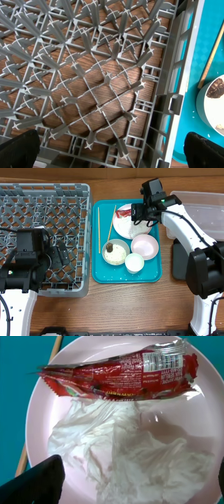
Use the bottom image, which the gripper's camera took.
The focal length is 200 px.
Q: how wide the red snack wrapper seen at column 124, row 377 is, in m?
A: About 0.036 meters.
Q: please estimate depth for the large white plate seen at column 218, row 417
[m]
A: Roughly 0.162 meters.
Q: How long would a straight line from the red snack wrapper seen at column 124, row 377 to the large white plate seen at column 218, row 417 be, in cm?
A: Roughly 8.4 centimeters in a straight line.
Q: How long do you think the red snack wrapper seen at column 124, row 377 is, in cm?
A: Around 13.2 centimeters, longest side.
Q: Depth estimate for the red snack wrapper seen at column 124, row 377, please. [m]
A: Roughly 0.156 meters.
